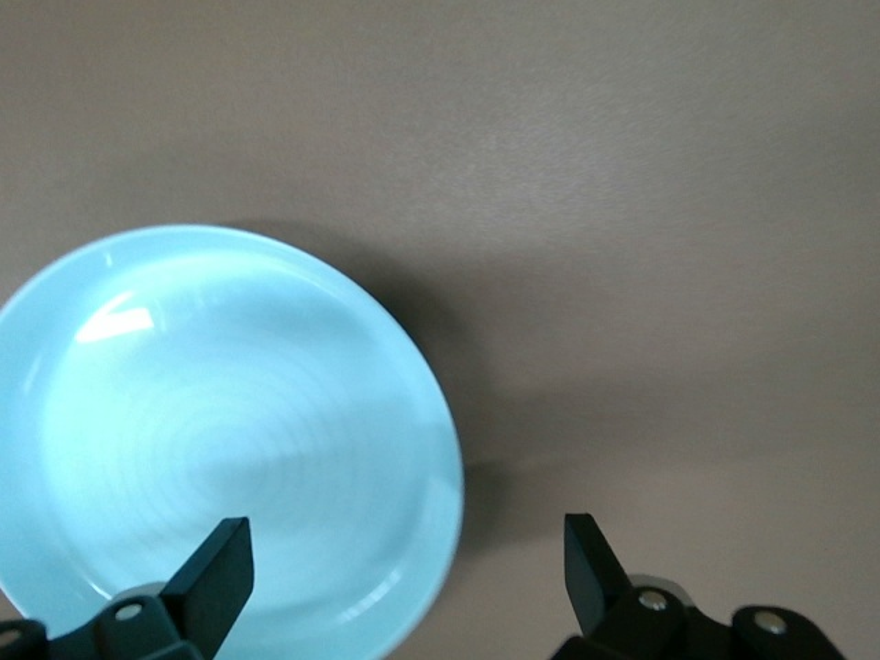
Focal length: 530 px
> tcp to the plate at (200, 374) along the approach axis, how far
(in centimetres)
~4.4 cm
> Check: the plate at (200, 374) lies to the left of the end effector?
yes
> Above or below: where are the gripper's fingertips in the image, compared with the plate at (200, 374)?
below
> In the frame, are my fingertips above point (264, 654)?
yes
